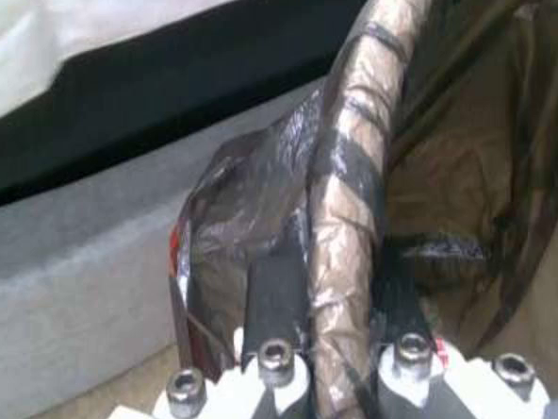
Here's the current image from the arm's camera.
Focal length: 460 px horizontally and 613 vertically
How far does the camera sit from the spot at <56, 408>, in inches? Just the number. 17.4
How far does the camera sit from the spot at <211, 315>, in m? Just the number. 0.160
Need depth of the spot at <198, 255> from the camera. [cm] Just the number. 16.2
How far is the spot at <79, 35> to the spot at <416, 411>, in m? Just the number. 0.211
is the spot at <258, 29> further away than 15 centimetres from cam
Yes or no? yes
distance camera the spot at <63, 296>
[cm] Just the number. 34.2
